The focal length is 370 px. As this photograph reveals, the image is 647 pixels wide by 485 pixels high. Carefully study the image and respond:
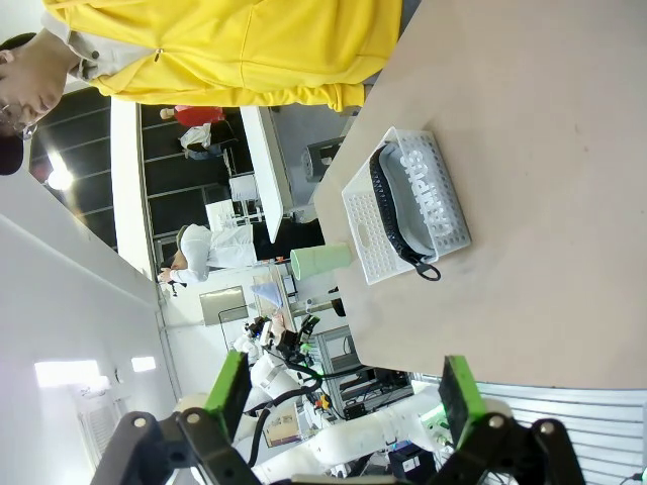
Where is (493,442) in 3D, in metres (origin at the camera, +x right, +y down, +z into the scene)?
(0.049, 0.052, 0.085)

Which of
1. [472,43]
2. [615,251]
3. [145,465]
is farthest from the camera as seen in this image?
[472,43]

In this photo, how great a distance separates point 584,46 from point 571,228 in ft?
0.64

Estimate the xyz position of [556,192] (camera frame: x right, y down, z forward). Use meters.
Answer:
(0.265, -0.068, 0.347)

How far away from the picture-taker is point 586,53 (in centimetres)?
25.3

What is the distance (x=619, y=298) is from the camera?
0.28 m

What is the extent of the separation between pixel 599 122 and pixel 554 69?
3.13 inches

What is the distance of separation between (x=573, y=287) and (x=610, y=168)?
0.466 ft

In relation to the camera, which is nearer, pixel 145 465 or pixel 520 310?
pixel 145 465

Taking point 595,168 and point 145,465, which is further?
point 595,168

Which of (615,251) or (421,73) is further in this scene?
(421,73)

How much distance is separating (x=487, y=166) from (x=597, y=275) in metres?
0.21

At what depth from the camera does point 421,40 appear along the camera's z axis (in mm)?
499

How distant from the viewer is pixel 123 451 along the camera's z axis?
0.08 meters

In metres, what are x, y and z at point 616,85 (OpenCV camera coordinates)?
(0.279, -0.158, 0.235)

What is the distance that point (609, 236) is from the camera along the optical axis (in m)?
0.29

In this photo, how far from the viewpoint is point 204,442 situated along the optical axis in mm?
88

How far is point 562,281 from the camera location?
36.0 cm

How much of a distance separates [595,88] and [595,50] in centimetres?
4.0

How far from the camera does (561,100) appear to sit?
1.005 ft

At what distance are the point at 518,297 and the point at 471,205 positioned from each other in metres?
0.15

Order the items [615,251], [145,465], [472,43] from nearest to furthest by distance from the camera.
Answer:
[145,465]
[615,251]
[472,43]

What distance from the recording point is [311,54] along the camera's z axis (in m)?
0.57
